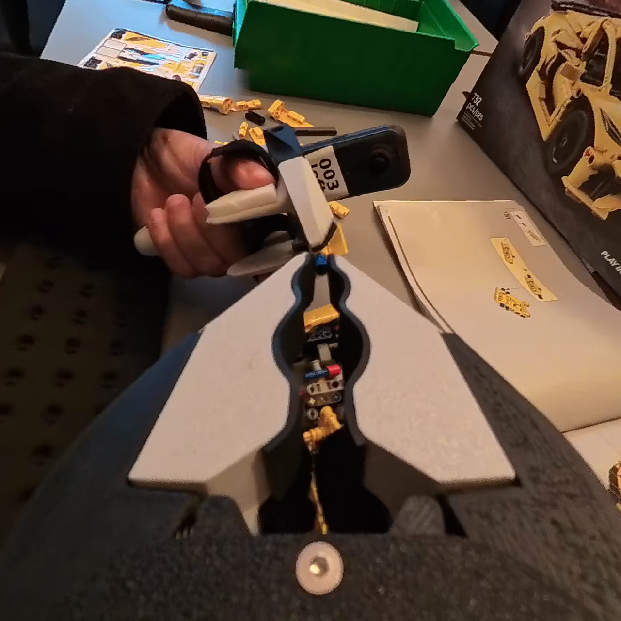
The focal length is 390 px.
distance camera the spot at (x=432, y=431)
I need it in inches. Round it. Close to 3 inches.
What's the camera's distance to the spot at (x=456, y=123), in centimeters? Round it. Estimated at 55 centimeters.
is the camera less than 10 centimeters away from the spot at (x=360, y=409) yes
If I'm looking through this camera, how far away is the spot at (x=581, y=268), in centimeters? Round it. The camera is 41 centimeters from the spot at (x=581, y=268).
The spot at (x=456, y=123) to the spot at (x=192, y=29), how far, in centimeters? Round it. Somewhere around 41 centimeters.
